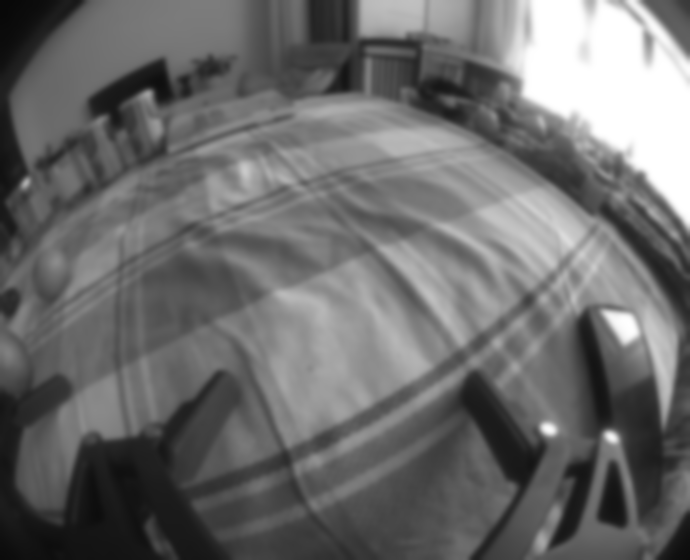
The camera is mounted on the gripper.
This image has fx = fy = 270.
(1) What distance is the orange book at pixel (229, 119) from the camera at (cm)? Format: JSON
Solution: {"value_cm": 30}
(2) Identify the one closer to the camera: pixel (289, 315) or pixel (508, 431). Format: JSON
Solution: {"value": "pixel (508, 431)"}
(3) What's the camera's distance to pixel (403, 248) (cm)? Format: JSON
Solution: {"value_cm": 16}
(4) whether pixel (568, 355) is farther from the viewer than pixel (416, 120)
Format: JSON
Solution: {"value": false}
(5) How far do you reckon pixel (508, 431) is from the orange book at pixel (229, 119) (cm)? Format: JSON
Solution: {"value_cm": 44}
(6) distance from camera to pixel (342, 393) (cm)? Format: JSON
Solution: {"value_cm": 11}
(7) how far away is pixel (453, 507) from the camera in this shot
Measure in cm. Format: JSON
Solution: {"value_cm": 8}
